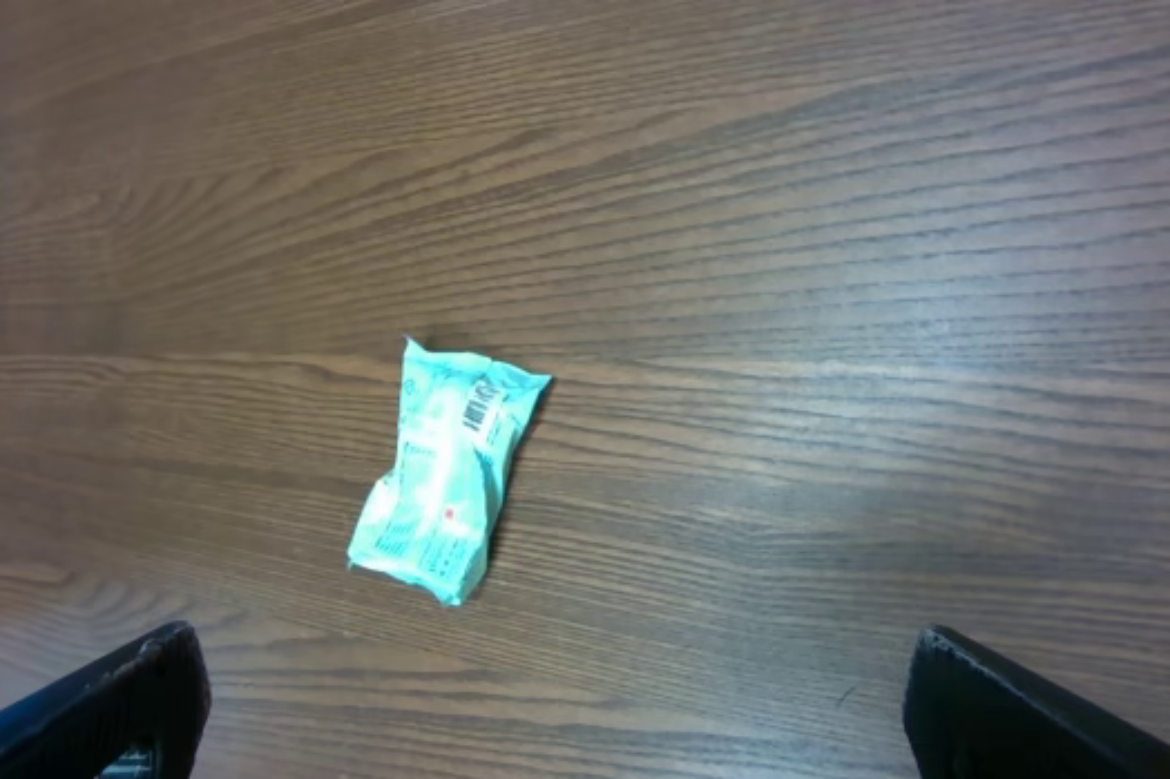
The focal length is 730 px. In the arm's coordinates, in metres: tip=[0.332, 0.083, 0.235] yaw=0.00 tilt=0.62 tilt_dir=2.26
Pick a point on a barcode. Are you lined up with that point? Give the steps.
Barcode: pixel (485, 391)
Spot straight below the gripper: (785, 497)
Error right in the image: about -0.142 m
Error up in the image: about 0.047 m
Image right, in the arm's axes = (cos(yaw), sin(yaw)) = (cos(0.00), sin(0.00)) = (1.000, 0.000)
Image up, in the arm's axes = (-sin(yaw), cos(yaw)) = (0.000, 1.000)
Move = error right * image right + error up * image up = -0.142 * (1.000, 0.000) + 0.047 * (0.000, 1.000) = (-0.142, 0.047) m
Target = tip + move = (0.332, 0.083) + (-0.142, 0.047) = (0.190, 0.130) m
Length of the move = sqrt((-0.142)^2 + 0.047^2) = 0.150 m
Lined up (within 0.02 m)? 0.150 >= 0.02, so no
